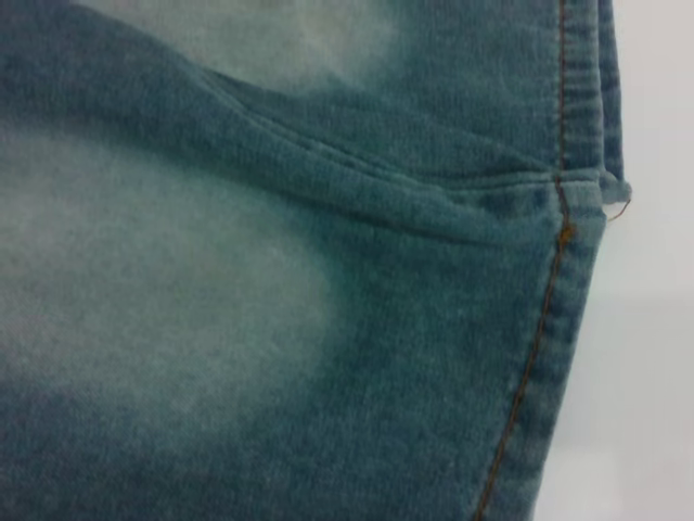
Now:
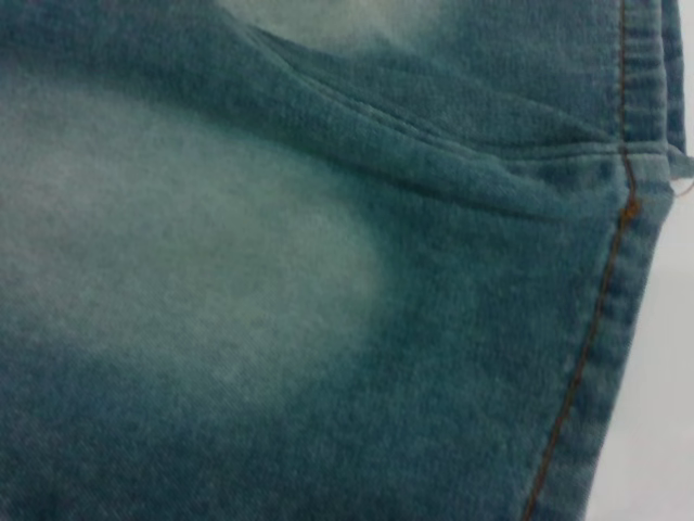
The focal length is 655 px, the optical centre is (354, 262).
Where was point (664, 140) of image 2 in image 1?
[601, 166]
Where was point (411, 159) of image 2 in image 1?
[357, 192]
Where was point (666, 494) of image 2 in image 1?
[609, 506]
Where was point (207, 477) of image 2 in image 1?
[166, 504]
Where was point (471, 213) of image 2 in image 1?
[418, 241]
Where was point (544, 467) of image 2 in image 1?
[490, 482]
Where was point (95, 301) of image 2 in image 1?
[57, 337]
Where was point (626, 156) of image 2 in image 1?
[559, 184]
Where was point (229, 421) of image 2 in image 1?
[187, 450]
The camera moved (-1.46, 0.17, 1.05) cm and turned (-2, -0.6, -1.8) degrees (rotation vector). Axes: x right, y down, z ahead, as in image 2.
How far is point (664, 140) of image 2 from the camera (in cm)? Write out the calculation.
Same point in image 1: (601, 166)
Lens distortion: small
Corrected for the turn = (601, 166) rotated by (2, 0.6, 1.8) degrees = (614, 150)
Disparity in x = 614 − 664 = -50 px
Pixels from centre = 614 − 354 = 260 px
Depth = (focal length × move right − pixels from centre × move ahead) ÷ disparity = (655 × (-1.46) − 260 × 1.05) ÷ (-50) = (-956.3 − 273) ÷ (-50) = -1229.3 ÷ (-50) = 24.6 cm
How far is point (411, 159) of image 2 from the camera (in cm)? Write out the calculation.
Same point in image 1: (357, 192)
Lens distortion: small
Corrected for the turn = (357, 192) rotated by (2, 0.6, 1.8) degrees = (366, 169)
Disparity in x = 366 − 411 = -45 px
Pixels from centre = 366 − 354 = 12 px
Depth = (focal length × move right − pixels from centre × move ahead) ÷ disparity = (655 × (-1.46) − 12 × 1.05) ÷ (-45) = (-956.3 − 12.6) ÷ (-45) = -968.9 ÷ (-45) = 21.5 cm
